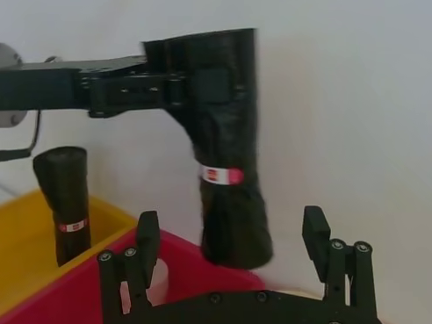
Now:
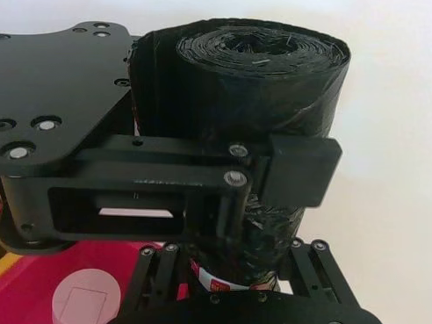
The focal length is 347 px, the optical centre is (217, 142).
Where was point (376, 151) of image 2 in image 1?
[337, 132]
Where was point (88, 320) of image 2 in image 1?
hidden
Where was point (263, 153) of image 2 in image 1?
[191, 70]
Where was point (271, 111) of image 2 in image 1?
[193, 54]
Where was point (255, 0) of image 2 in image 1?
hidden
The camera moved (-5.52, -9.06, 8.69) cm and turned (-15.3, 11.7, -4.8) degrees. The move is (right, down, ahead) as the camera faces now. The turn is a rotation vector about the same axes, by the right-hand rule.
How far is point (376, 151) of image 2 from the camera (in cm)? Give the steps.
Same point in image 1: (337, 132)
Lens distortion: small
Without the rotation = (337, 132) rotated by (15.3, -11.7, 4.8) degrees = (269, 46)
Parallax in x = 269 - 376 = -107 px
Pixels from centre = 269 - 217 = 52 px
Depth = (focal length · move right - pixels from centre · move ahead) / parallax = (347 · (-5.52) - 52 · 8.69) / (-107) = (-1915.44 - 451.88) / (-107) = -2367.32 / (-107) = 22.1 cm
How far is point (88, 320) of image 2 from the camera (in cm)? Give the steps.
Same point in image 1: hidden, so can't triangulate
Depth by eye ≈ 25.0 cm
